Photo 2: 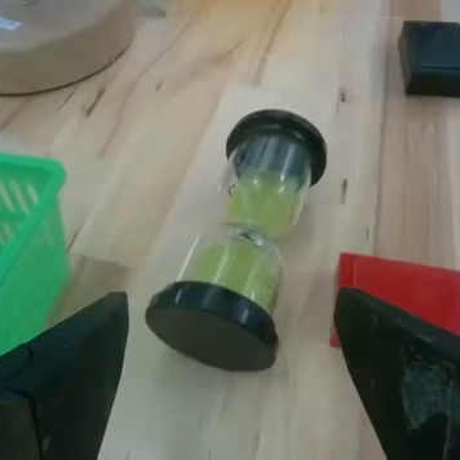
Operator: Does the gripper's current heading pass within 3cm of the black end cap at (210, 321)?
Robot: yes
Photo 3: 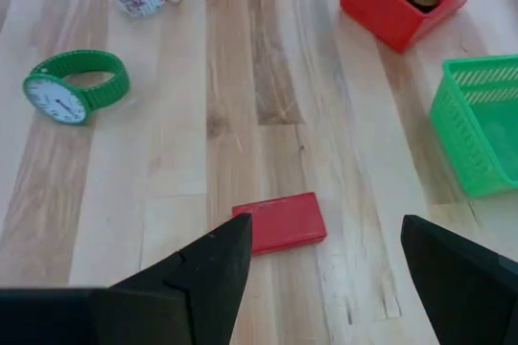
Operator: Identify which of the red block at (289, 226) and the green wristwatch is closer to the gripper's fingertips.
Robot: red block
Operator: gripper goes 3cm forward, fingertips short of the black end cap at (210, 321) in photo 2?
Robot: no
